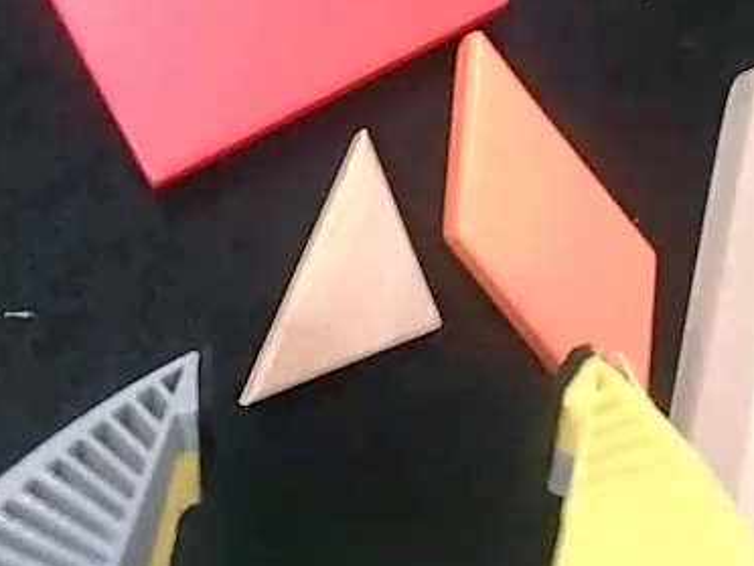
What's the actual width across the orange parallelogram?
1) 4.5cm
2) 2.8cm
2
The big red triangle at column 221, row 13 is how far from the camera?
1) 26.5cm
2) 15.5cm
2
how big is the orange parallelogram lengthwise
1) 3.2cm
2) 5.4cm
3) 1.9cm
2
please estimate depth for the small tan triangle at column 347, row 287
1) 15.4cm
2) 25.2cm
1
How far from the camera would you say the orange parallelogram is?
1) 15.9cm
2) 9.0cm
1
